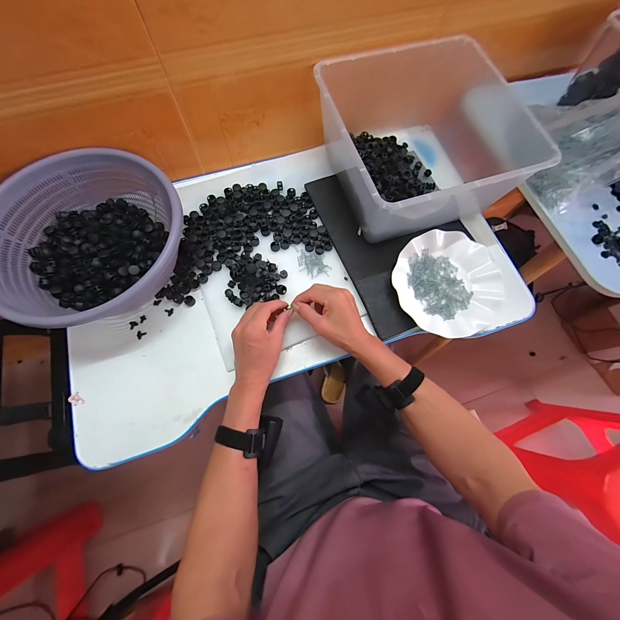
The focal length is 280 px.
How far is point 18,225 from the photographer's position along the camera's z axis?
1.488 ft

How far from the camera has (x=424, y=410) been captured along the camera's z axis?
1.253 feet

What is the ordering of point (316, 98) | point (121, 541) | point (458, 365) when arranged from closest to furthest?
point (316, 98)
point (121, 541)
point (458, 365)

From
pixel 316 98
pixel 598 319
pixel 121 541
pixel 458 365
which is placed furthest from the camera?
pixel 458 365

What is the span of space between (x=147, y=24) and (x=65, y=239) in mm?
342

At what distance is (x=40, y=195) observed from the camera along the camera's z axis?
466mm

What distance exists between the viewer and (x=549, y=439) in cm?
113.6

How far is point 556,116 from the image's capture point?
20.23 inches

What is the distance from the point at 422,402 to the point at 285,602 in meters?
0.26

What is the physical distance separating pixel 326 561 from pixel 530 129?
671mm

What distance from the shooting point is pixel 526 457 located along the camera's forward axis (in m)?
0.75

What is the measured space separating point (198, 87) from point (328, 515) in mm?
687

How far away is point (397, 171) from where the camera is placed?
1.817ft

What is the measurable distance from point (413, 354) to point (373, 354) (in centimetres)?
72.4

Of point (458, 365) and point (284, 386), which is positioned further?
point (458, 365)

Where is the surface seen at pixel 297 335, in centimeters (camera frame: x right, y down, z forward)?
(-2.0, 4.3, 47.9)

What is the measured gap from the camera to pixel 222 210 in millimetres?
535

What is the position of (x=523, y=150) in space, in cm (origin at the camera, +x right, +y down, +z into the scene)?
(36.0, -26.8, 47.5)

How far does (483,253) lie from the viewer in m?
0.50

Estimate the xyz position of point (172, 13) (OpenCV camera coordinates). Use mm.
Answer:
(-174, -375, 357)

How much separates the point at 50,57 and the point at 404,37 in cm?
52.3

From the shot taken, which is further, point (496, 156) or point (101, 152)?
point (496, 156)

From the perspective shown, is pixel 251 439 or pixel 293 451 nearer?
pixel 251 439
